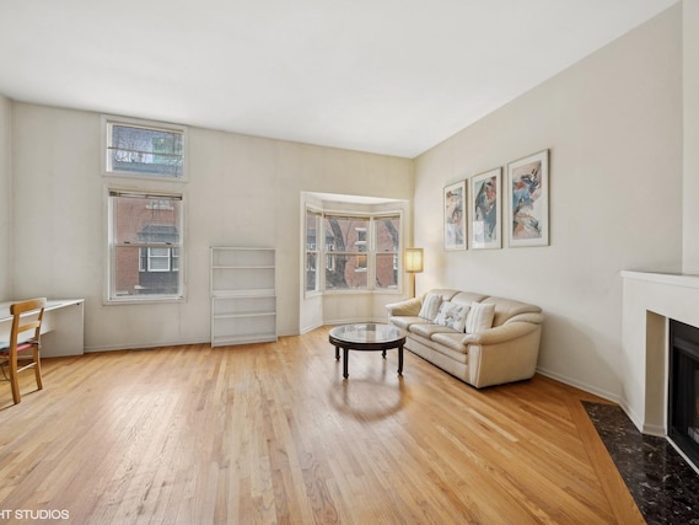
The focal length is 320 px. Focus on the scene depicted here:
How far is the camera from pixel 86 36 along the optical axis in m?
2.99

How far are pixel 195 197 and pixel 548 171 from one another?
4836mm

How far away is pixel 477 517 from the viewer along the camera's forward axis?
1599 millimetres

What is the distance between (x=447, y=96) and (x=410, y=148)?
186 centimetres

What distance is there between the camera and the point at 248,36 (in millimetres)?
2923

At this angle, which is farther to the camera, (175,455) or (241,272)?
(241,272)

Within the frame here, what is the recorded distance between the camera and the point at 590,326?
3.06 m

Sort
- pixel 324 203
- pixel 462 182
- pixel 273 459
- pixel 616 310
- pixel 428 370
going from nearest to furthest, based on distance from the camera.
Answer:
1. pixel 273 459
2. pixel 616 310
3. pixel 428 370
4. pixel 462 182
5. pixel 324 203

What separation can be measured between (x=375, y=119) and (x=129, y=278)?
427cm

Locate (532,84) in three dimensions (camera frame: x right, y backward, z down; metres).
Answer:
(2.10, -3.58, -2.04)

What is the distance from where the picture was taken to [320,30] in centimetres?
282

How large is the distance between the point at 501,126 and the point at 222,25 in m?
3.35

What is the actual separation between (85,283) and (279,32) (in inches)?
166

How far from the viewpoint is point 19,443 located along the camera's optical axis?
92.7 inches

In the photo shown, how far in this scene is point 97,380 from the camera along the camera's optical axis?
140 inches

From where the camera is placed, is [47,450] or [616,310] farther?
[616,310]

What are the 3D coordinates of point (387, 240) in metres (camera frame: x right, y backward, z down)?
(0.81, -6.66, -0.46)

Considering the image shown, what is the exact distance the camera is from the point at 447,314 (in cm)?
429

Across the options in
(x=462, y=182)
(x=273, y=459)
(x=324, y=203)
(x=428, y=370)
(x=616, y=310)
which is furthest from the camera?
(x=324, y=203)

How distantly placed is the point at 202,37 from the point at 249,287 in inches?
135

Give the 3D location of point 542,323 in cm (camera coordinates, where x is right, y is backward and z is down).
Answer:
(218, -353, 69)

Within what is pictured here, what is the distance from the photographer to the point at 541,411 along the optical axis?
2.72m
